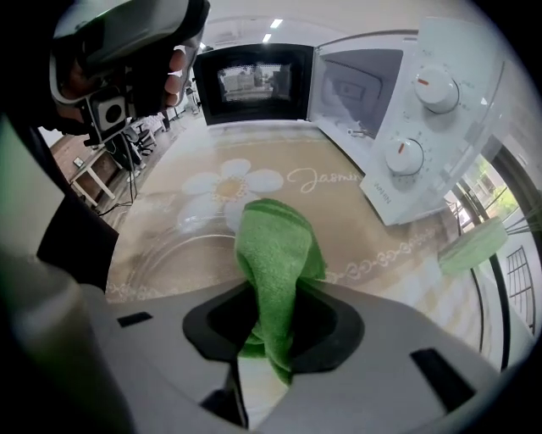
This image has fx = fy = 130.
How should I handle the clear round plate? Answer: Lift it gently by the edges.
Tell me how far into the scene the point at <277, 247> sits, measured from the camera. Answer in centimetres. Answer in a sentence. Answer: It's 9.3 cm away.
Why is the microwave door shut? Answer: It isn't; the door is open.
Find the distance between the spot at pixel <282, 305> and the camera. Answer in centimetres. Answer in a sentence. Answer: The spot at pixel <282, 305> sits about 8.0 cm away.
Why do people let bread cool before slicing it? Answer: Cooling lets the inside set, so the bread slices cleanly instead of turning gummy.
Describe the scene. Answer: A gripper holds a green cloth over a table with a flower-patterned cover. A white microwave with two dials stands at the back with its door open. Another gripper device, held by a hand, is at the upper left.
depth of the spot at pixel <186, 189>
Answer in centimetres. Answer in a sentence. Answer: That's 20.4 cm.
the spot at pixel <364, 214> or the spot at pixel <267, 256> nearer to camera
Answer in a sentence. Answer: The spot at pixel <267, 256> is nearer the lens.
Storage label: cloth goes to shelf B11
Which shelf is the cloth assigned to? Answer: The cloth is assigned to shelf B11.
